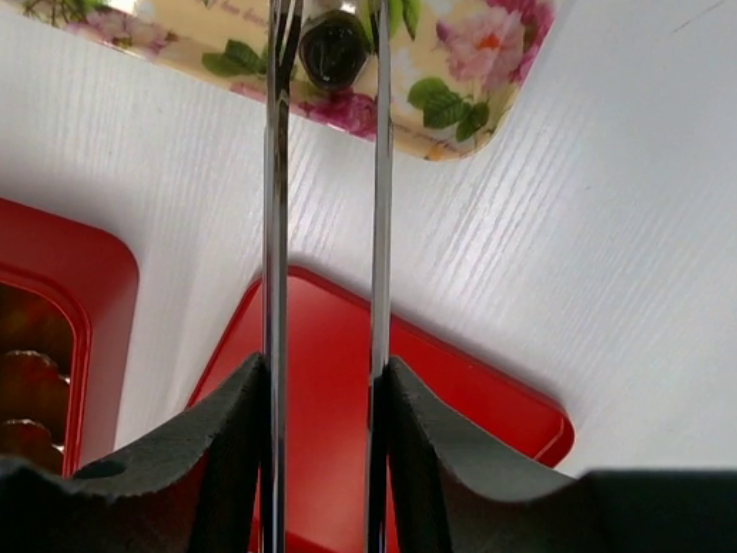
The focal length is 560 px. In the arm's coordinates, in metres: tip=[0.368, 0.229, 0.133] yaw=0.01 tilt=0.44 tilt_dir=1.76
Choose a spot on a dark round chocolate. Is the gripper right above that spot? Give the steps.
Dark round chocolate: at (334, 50)
Going straight down, the gripper lands at: (349, 229)
Gap right in the image ~ -0.006 m
Gap up in the image ~ 0.075 m
Image right, in the arm's axes = (cos(yaw), sin(yaw)) = (cos(0.01), sin(0.01)) = (1.000, 0.010)
Image up, in the arm's axes = (-sin(yaw), cos(yaw)) = (-0.010, 1.000)
Move = gap right * image right + gap up * image up = -0.006 * (1.000, 0.010) + 0.075 * (-0.010, 1.000) = (-0.007, 0.075) m
New position = tip + move = (0.368, 0.229) + (-0.007, 0.075) = (0.361, 0.304) m
Distance to move = sqrt((-0.007)**2 + 0.075**2) = 0.075 m
Lined up (within 0.02 m)? 0.075 >= 0.02, so no
